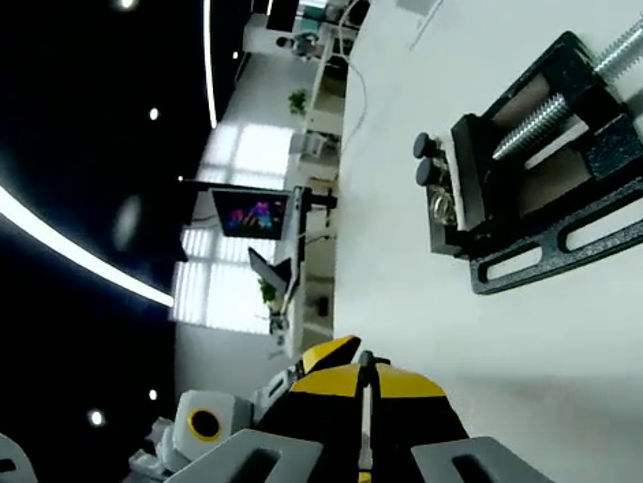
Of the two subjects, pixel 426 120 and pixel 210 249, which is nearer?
pixel 426 120

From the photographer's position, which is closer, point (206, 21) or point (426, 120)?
point (426, 120)

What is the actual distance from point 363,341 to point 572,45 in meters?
0.453

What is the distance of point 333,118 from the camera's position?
3.746 metres

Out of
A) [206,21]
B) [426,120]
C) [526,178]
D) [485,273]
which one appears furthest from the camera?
[206,21]

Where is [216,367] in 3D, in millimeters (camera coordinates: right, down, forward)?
(-1613, 1880, 3860)

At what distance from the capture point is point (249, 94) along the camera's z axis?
14.258 ft

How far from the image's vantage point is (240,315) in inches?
162.19

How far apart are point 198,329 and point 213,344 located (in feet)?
1.026

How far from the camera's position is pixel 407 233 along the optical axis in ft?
1.093

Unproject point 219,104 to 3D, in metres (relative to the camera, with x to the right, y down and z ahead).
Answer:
(-1.669, -2.100, 3.991)

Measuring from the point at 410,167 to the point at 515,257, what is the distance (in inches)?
8.47

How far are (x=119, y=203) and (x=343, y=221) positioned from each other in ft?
9.500

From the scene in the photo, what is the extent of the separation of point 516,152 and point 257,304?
4.332 metres

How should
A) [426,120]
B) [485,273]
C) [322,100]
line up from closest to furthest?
[485,273]
[426,120]
[322,100]

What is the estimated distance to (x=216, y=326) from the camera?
4.009 metres

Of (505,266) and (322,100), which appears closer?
(505,266)

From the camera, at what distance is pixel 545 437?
0.099 meters

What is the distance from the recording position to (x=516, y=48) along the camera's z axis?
15.0 cm

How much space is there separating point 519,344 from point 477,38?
0.902 ft

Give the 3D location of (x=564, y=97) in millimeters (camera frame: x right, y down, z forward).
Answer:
(103, -62, 80)

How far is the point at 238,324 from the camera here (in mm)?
4089

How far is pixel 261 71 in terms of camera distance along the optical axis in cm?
444.5
